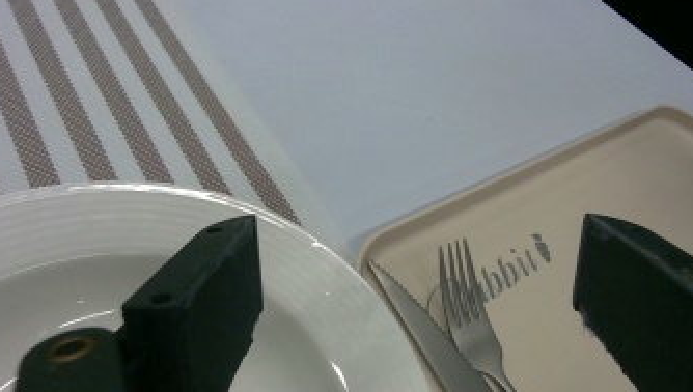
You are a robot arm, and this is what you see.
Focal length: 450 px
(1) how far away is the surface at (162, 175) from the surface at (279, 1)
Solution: about 196 mm
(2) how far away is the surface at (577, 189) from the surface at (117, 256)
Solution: about 277 mm
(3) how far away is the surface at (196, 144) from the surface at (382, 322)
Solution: about 147 mm
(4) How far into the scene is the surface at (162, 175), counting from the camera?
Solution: about 236 mm
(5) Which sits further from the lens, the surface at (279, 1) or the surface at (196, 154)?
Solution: the surface at (279, 1)
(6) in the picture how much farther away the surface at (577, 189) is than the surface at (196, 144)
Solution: about 47 mm
